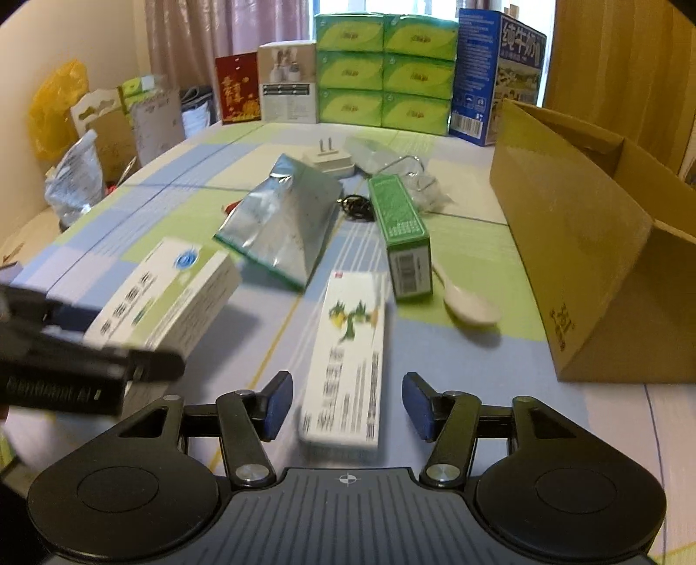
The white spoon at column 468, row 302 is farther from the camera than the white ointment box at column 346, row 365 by 59 millimeters.
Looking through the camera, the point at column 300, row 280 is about 253 millimeters away.
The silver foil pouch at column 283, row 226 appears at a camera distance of 258 millimeters.
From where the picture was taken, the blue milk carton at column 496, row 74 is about 434 millimeters away.
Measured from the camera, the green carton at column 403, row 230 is 216 millimeters away.
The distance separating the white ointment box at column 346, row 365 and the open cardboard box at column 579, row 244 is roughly 168 millimeters.
